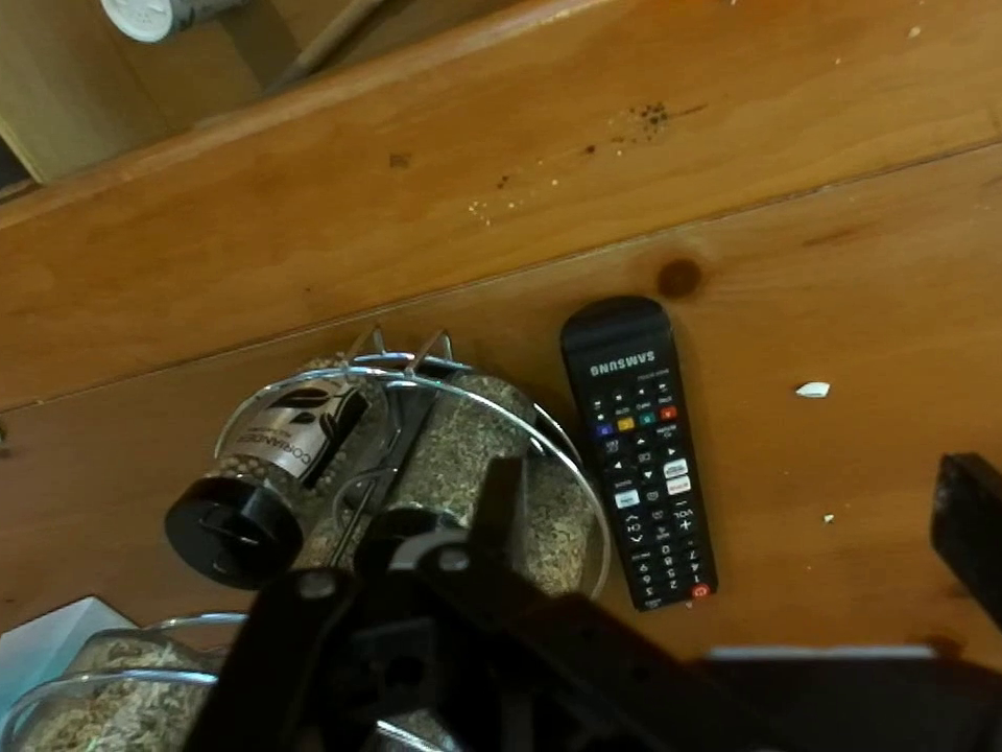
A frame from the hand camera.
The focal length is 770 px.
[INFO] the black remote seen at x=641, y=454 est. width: 4.2 centimeters
